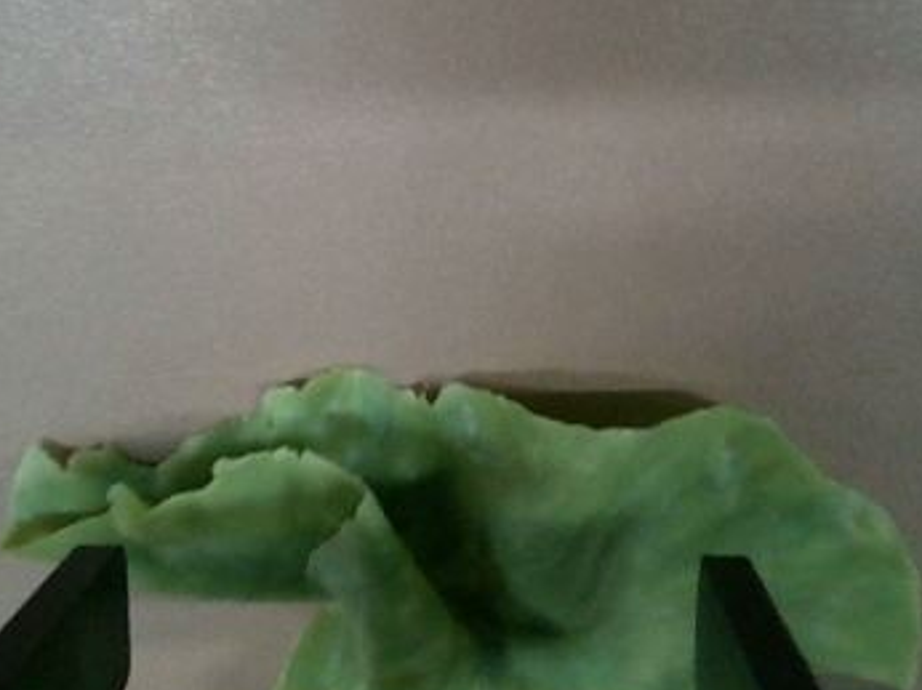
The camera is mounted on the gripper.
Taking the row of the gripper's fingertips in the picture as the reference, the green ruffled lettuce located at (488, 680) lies below it.
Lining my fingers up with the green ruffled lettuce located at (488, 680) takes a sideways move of 1.2 cm to the right.
